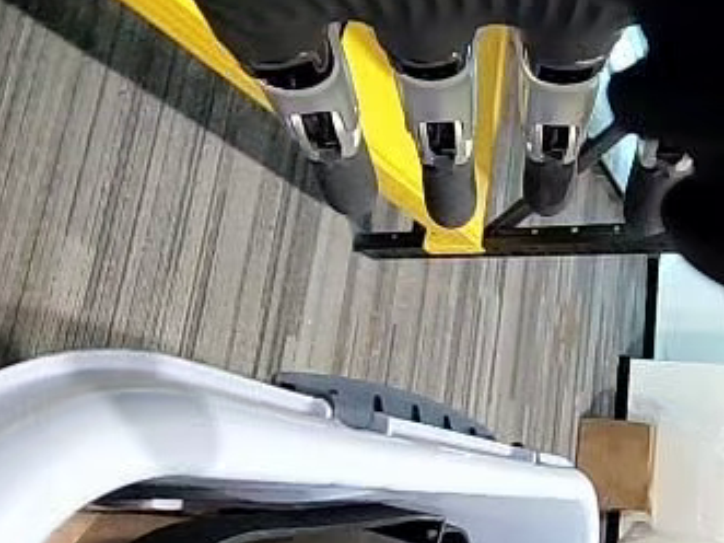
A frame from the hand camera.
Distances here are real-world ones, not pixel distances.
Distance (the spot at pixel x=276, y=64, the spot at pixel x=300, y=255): 76.9 centimeters
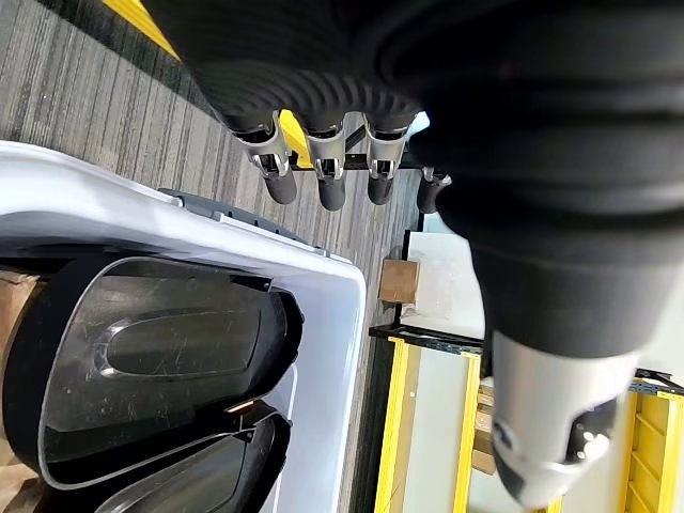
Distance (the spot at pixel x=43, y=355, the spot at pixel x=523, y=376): 21.0 centimeters
